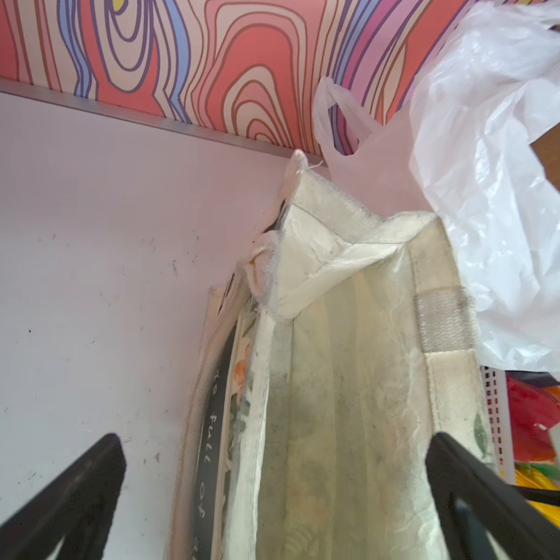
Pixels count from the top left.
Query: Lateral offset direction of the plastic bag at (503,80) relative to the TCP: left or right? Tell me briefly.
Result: Right.
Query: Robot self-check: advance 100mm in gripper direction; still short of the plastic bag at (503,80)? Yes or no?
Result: yes
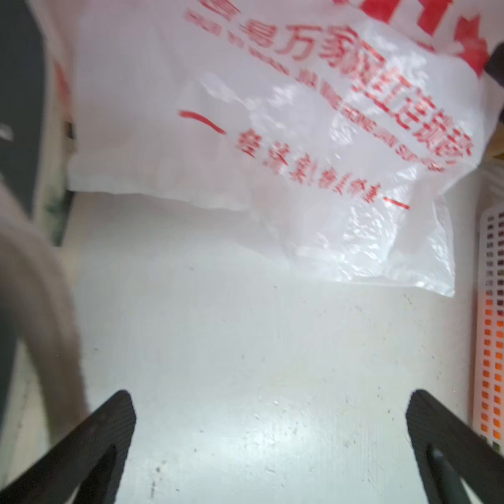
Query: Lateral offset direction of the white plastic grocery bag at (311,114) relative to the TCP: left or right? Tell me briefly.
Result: Right.
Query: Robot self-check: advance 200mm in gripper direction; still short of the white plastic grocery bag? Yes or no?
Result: no
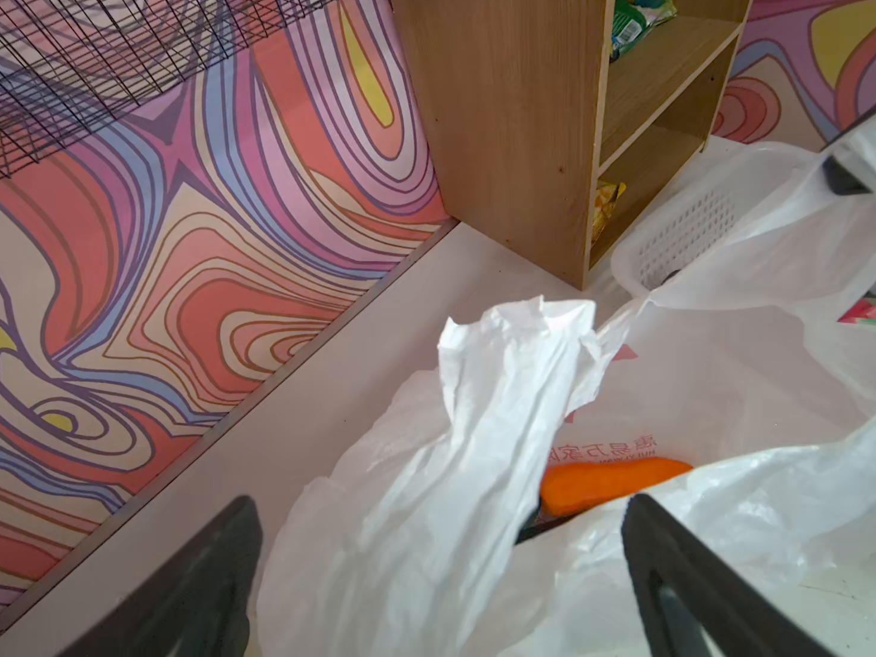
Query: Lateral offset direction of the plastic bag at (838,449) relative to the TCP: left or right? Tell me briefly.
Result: Right.
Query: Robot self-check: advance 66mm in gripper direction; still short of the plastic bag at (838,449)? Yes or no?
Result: no
